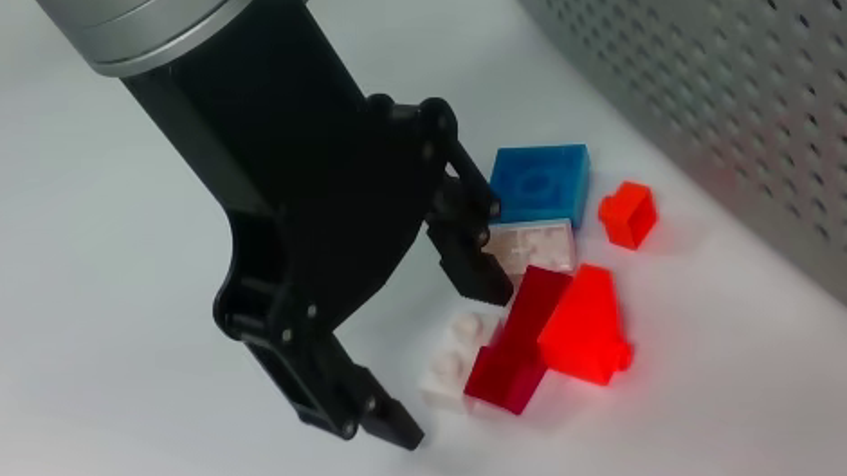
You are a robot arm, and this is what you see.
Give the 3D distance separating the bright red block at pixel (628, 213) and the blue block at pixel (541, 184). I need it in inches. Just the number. 1.4
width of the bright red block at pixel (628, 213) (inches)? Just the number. 0.8
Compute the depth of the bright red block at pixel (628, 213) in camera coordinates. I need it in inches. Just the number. 13.7
